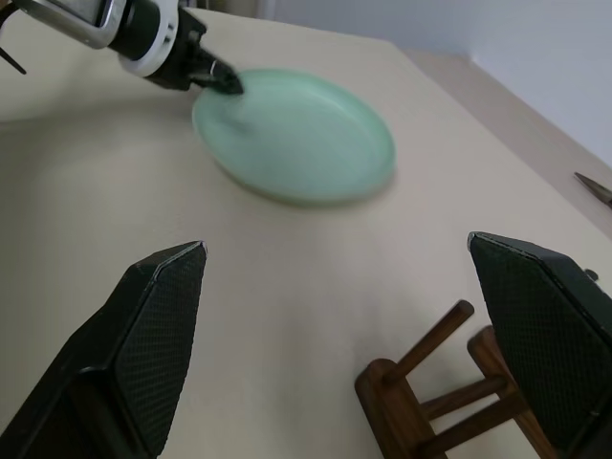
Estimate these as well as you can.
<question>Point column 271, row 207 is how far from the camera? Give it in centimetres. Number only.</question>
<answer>30.9</answer>
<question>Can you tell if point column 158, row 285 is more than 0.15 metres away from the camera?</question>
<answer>No.</answer>
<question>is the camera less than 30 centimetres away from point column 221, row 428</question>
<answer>Yes.</answer>
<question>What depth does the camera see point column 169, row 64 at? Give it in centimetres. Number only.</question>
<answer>31.9</answer>
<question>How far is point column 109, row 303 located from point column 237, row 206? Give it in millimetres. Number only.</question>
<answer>236</answer>
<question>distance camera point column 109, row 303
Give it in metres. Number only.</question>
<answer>0.067</answer>
